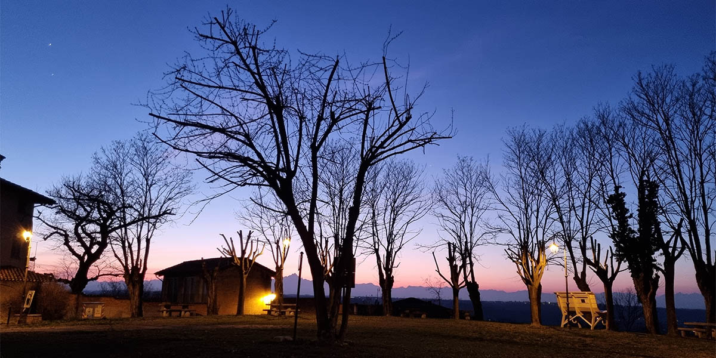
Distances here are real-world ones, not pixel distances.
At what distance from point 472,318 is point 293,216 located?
79.1ft

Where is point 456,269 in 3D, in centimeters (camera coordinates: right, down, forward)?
(621, 572, 3183)

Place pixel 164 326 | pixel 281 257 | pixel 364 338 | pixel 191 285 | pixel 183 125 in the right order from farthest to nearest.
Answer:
1. pixel 191 285
2. pixel 281 257
3. pixel 164 326
4. pixel 364 338
5. pixel 183 125

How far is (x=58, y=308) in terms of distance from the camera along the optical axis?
30203 mm

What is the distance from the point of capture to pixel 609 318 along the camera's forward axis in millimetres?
23797

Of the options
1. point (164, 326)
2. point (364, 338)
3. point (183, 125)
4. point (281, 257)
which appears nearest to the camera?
point (183, 125)

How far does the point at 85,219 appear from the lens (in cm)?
3584

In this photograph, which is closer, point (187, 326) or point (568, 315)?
point (187, 326)

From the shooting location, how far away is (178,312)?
98.6ft

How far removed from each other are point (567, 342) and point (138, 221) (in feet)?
83.8

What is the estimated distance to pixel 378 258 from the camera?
33.6m

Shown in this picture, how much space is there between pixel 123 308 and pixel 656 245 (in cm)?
3520

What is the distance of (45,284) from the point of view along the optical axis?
29906 mm

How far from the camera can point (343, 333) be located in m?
11.9

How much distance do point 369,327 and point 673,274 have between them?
41.2 ft

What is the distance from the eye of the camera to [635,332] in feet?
70.3

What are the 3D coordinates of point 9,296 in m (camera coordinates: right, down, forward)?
(-19.43, 6.53, 28.03)

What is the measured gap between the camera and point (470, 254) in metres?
32.0

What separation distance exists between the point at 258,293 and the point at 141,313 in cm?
1435

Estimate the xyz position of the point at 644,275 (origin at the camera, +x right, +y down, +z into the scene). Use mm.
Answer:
(12981, 4399, 22828)

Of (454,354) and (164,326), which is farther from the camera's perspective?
(164,326)

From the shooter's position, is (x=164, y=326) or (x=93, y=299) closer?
(x=164, y=326)

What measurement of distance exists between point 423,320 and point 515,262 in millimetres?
5485
